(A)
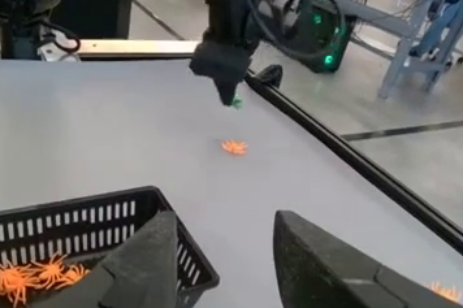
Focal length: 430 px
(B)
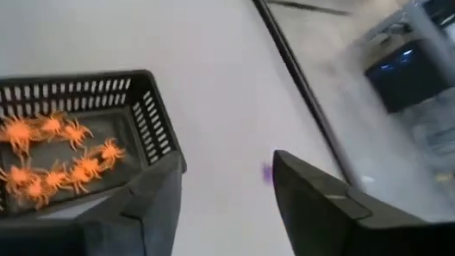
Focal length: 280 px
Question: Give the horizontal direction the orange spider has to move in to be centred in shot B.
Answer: right

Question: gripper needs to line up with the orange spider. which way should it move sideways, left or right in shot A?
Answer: left

